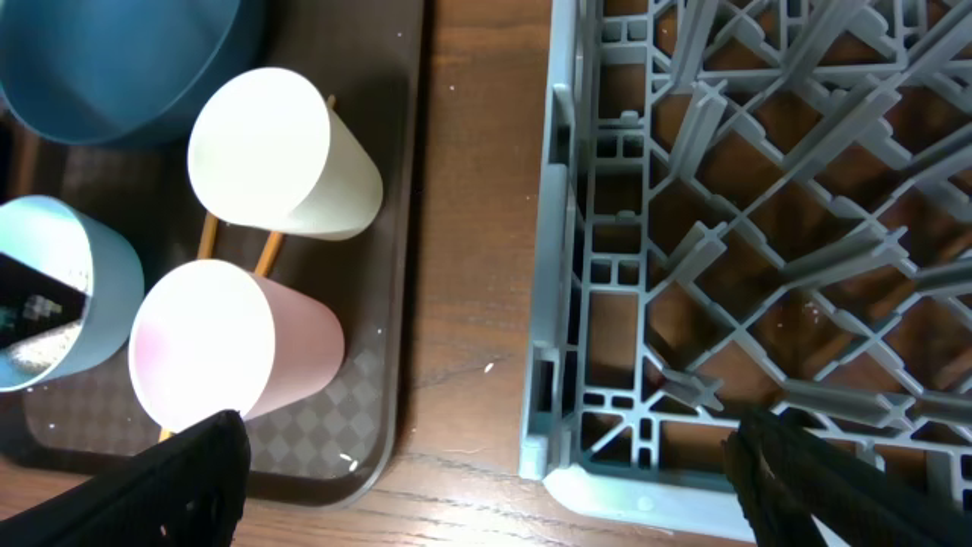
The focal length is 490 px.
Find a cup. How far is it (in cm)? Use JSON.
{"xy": [237, 341], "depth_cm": 21.4}
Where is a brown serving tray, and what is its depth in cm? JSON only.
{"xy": [76, 424], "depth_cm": 32.6}
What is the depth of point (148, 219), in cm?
34.0
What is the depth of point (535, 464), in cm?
15.9
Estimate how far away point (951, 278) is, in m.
0.194
